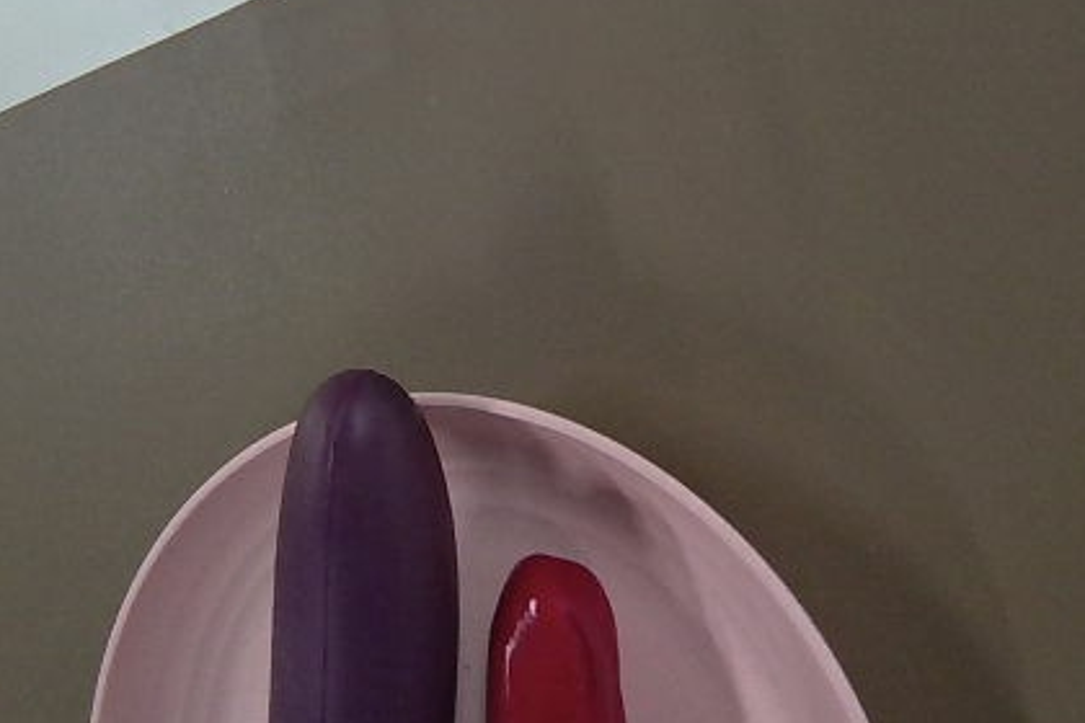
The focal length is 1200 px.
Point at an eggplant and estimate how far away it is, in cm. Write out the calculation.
Position in the image: (365, 636)
Edge pixels: (271, 620), (454, 631)
Size in pixels = sqrt((454 - 271)^2 + (631 - 620)^2) = 183 px
Actual size: about 3.9 cm
Depth = focal length * actual size / size in pixels = 1200 * 3.9 / 183 = 25.6 cm
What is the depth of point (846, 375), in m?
0.26
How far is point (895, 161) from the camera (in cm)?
25.4
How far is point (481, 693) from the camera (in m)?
0.28
